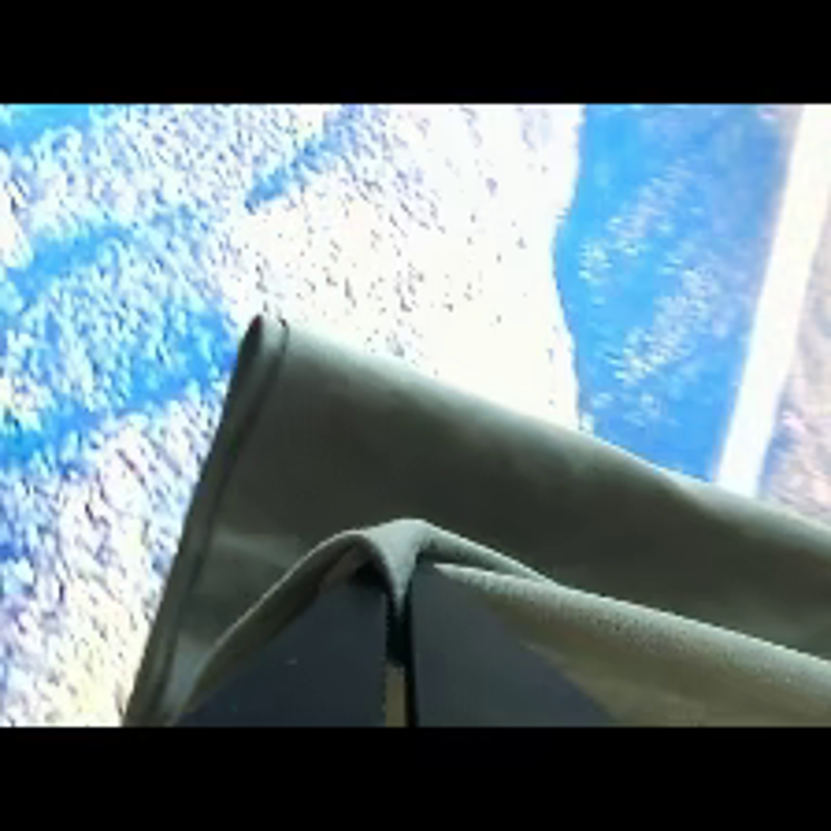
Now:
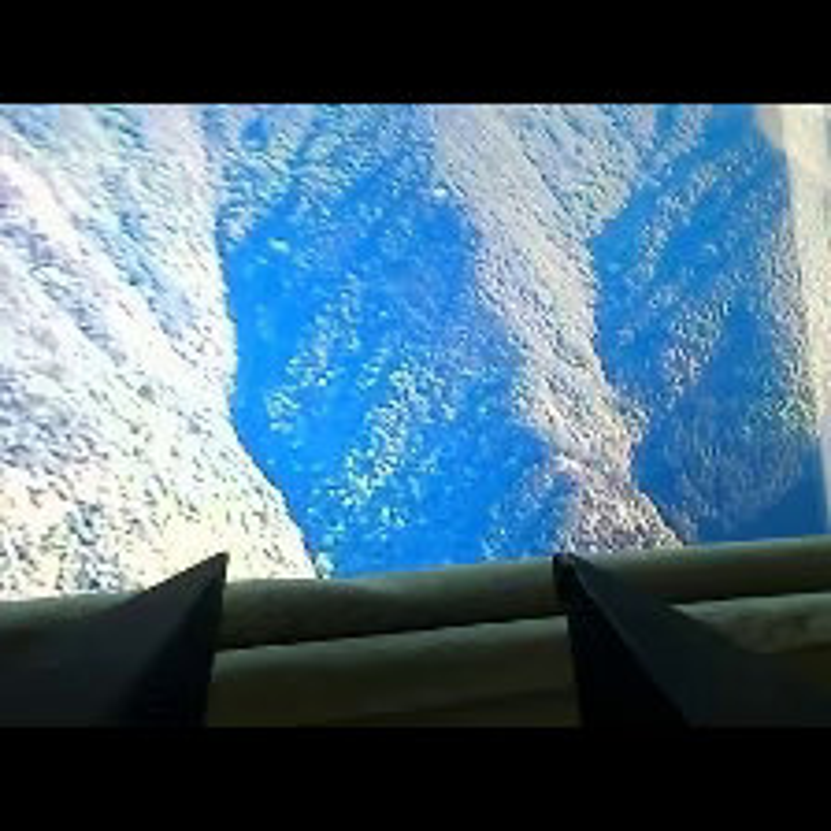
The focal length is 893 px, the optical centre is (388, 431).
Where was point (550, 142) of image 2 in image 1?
out of view
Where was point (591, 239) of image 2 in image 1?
out of view
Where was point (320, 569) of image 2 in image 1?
[584, 432]
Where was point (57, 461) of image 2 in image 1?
[403, 221]
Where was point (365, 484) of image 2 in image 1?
[645, 368]
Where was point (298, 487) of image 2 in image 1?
[593, 346]
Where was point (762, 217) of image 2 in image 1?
out of view
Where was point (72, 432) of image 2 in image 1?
[426, 198]
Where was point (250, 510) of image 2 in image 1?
[548, 348]
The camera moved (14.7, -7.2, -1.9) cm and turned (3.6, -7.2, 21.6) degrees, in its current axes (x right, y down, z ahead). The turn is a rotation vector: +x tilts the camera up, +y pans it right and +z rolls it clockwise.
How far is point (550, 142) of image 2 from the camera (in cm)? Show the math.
Match in image 1: out of view, so can't triangulate
Depth by eye ≈ 42.9 cm
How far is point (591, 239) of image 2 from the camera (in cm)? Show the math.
Match in image 1: out of view, so can't triangulate
Depth by eye ≈ 42.7 cm
